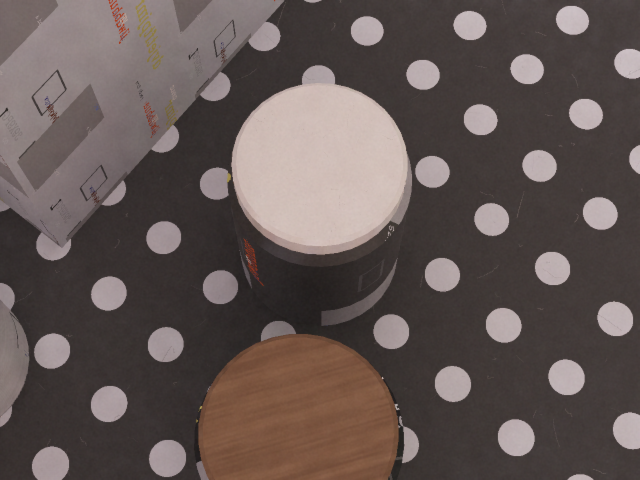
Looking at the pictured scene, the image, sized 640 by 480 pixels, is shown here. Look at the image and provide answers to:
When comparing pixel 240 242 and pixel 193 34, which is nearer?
pixel 240 242

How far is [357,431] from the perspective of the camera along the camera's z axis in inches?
18.11

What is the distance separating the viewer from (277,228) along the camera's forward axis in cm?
48.4

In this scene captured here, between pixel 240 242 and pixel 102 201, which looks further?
pixel 102 201

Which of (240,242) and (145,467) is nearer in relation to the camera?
(240,242)

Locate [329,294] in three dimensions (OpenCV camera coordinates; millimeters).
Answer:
(4, 25, 541)

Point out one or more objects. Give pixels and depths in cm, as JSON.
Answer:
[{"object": "jar", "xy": [319, 202], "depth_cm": 48.8}]

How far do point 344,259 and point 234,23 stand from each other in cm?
17.9

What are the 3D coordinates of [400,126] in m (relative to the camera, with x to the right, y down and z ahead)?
(0.043, -0.061, 0.635)

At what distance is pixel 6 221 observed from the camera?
2.027ft

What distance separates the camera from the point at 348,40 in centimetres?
65.2

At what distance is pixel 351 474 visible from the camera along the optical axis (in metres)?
0.455

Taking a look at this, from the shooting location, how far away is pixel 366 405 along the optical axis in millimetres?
463

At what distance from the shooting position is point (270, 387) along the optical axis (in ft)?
1.527

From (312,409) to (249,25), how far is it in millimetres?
256

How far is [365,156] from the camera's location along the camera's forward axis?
49.4 centimetres

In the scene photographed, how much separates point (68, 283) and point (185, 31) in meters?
0.143

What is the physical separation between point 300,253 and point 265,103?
0.066m
